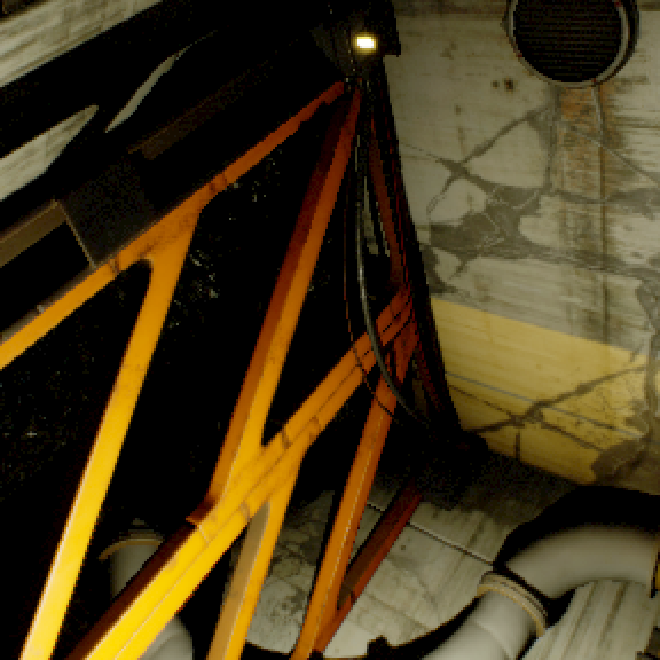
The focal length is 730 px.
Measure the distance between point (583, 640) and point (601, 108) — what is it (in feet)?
15.0

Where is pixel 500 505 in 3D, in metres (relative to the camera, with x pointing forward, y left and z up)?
(7.68, -1.77, -1.75)

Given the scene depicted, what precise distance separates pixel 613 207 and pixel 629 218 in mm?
136

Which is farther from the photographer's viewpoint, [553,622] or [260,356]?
[553,622]

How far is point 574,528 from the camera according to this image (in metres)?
6.58

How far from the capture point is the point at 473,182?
567 cm

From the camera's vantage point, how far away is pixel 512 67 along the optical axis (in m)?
4.76

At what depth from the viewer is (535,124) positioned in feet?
16.3

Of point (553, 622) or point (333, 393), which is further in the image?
point (553, 622)

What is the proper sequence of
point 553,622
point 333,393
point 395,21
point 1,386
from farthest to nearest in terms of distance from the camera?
1. point 553,622
2. point 333,393
3. point 1,386
4. point 395,21

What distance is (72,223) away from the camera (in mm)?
3708

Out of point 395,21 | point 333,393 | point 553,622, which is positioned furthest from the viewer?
point 553,622

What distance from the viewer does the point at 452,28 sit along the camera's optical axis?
15.9 feet

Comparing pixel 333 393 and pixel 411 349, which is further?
pixel 411 349

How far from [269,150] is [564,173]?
6.93 feet

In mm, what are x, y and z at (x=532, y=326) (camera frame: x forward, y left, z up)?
(6390, -1791, 60)

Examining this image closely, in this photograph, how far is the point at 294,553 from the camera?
7899 mm

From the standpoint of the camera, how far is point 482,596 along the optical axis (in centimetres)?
644

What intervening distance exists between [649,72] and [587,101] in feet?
1.50

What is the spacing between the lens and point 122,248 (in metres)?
4.01

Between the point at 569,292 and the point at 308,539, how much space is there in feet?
12.8

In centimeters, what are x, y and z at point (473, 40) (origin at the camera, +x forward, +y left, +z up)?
(480, -99, 200)

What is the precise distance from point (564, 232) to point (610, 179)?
25.5 inches
